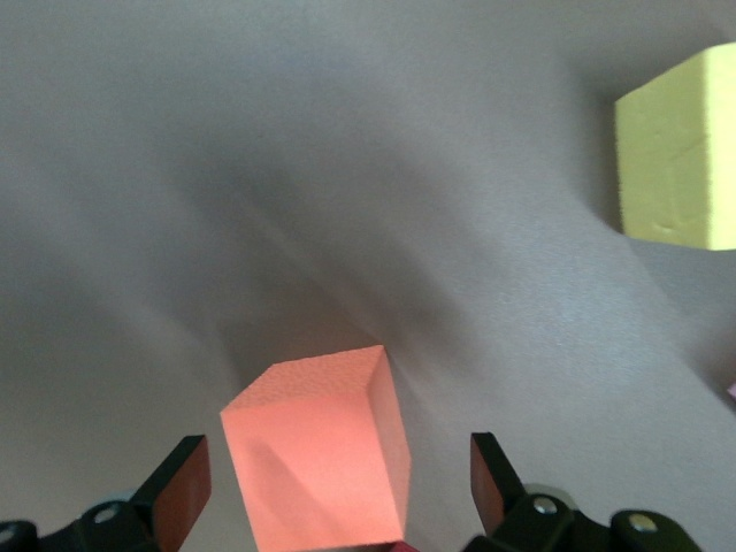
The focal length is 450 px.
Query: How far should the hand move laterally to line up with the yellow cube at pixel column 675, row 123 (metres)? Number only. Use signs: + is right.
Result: 0.112
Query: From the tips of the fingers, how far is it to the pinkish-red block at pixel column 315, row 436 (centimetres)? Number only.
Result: 1.0
